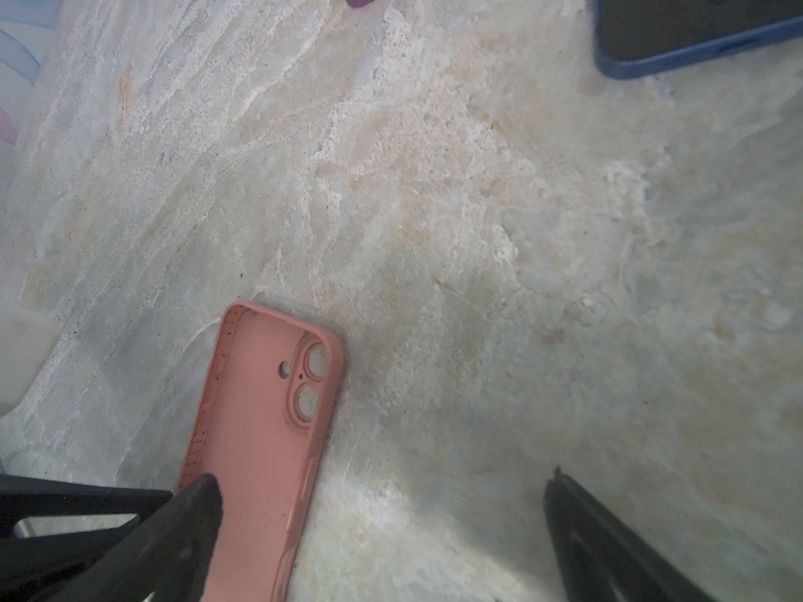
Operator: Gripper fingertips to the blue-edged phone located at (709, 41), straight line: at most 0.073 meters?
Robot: nope
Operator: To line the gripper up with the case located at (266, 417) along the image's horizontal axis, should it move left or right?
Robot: left
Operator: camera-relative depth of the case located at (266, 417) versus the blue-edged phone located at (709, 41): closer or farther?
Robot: farther
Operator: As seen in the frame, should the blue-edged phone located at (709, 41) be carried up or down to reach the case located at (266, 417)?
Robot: down
